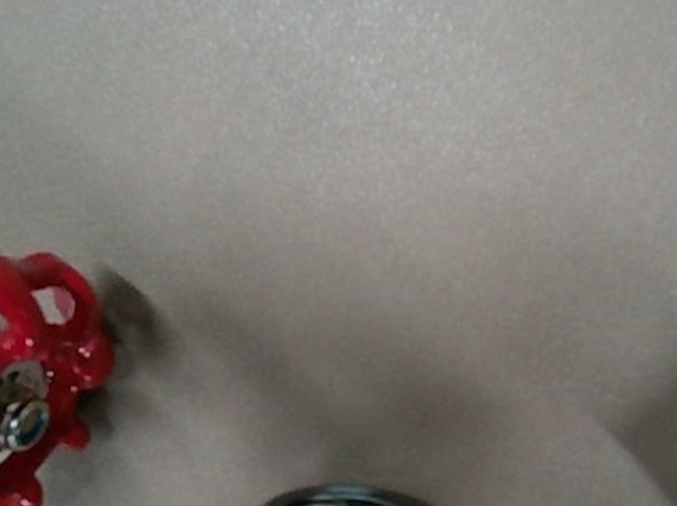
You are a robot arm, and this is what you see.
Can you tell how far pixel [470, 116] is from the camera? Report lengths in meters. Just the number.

0.142

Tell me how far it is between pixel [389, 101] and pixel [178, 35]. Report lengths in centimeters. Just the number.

3.8

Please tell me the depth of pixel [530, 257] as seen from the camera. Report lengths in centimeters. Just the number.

14.2

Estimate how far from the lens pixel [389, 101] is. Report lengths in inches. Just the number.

5.7

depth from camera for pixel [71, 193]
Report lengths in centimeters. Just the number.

15.4

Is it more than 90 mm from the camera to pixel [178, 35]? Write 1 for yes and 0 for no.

1

